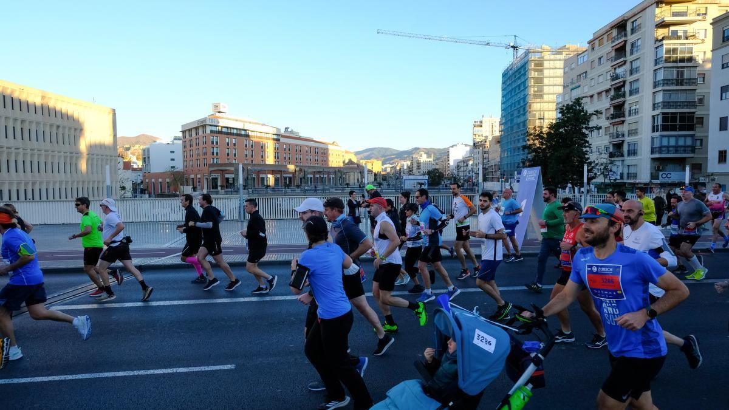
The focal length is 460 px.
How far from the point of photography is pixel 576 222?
21.2 ft

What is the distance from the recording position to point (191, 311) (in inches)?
292

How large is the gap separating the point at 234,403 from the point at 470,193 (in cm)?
2484

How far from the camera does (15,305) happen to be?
539 centimetres

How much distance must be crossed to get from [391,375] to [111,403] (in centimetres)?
276

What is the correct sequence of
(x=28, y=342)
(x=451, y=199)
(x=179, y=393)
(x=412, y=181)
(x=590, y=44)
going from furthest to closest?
(x=590, y=44) → (x=412, y=181) → (x=451, y=199) → (x=28, y=342) → (x=179, y=393)

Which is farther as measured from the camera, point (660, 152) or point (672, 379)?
point (660, 152)

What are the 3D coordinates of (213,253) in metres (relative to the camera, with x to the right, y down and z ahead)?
(-2.99, 0.96, 9.02)

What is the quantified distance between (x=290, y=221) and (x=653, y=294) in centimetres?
1972

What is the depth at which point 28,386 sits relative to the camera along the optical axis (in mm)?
4746

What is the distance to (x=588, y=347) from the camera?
5609 mm

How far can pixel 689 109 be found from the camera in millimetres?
44656

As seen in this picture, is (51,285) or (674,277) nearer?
(674,277)

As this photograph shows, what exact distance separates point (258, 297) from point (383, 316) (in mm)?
2574

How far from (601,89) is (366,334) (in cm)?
5860

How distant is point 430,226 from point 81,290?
6910 mm

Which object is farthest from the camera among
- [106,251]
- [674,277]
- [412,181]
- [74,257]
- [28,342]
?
[412,181]

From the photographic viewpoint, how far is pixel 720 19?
3778cm

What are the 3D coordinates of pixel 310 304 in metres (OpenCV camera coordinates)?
(-0.56, 1.02, 4.67)

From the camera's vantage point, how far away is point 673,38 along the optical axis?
4459 centimetres

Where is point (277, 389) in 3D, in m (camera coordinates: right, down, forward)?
(-0.89, 1.87, 4.63)

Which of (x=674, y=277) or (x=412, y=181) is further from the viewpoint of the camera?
(x=412, y=181)

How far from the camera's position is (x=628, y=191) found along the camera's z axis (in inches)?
1577
